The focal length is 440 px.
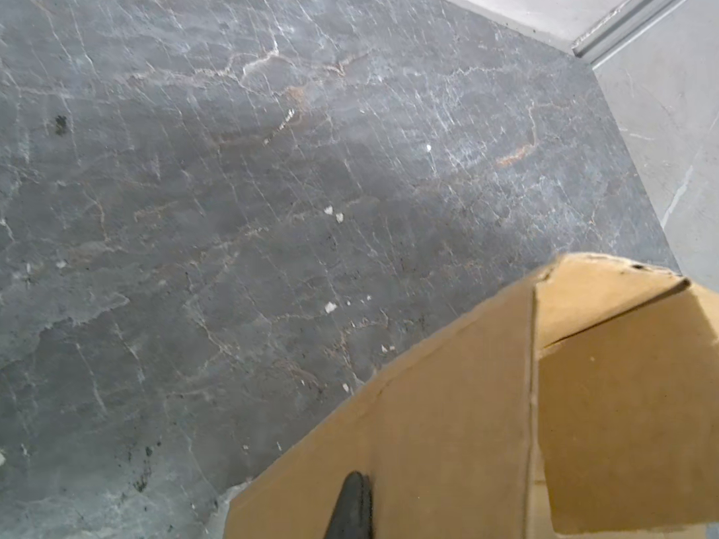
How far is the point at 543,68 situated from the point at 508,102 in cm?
11.6

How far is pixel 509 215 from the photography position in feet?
1.16

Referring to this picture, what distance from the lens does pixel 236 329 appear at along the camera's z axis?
8.03 inches

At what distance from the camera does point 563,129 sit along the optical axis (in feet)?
1.50

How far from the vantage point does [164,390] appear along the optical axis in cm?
18.1

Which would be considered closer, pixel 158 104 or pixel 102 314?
pixel 102 314

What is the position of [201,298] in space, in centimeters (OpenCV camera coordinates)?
(-6.9, 1.2, 20.0)

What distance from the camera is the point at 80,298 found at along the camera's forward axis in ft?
0.57

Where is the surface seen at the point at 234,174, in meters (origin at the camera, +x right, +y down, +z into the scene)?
(-0.063, -0.046, 0.228)

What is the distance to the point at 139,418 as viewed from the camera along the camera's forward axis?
174mm

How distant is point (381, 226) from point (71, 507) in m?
0.19

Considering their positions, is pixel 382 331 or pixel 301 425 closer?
pixel 301 425

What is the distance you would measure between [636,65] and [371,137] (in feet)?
1.62

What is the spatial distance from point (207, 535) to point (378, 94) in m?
0.26

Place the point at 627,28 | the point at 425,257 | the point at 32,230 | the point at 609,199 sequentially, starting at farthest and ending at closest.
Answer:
the point at 627,28
the point at 609,199
the point at 425,257
the point at 32,230

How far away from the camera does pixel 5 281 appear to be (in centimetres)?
16.4

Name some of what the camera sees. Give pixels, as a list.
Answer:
- corner panel (451, 491)

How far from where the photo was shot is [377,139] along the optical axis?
0.967 ft
